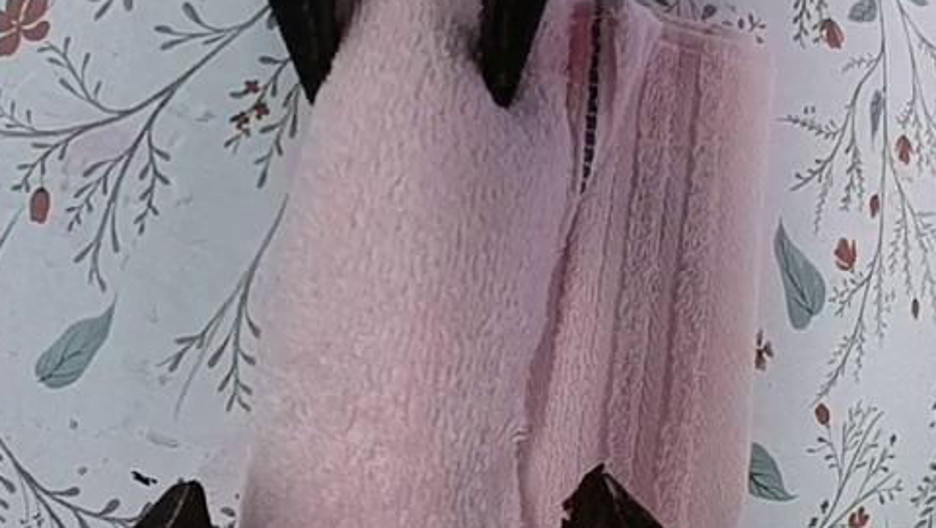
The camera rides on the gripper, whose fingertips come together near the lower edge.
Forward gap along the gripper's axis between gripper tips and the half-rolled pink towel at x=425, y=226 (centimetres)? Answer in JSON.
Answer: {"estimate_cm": 3.7}
